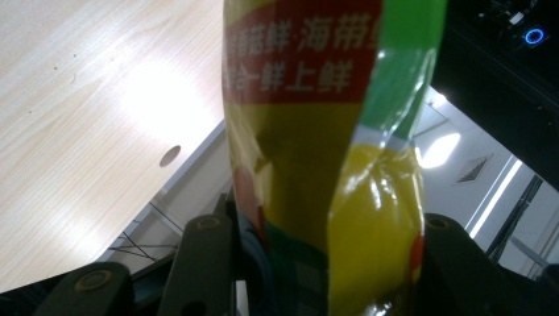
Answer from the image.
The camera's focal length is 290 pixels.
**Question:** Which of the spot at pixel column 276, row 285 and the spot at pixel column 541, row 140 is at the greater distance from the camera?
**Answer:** the spot at pixel column 541, row 140

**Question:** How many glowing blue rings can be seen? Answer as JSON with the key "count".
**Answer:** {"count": 1}

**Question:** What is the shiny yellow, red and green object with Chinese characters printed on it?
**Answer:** It is a plastic packet, which looks like food packaging.

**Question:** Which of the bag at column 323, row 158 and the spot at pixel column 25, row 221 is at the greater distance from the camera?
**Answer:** the spot at pixel column 25, row 221

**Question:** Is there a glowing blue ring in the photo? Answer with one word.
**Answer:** Yes

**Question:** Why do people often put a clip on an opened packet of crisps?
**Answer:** It keeps air and moisture out so the crisps stay crunchy for longer.

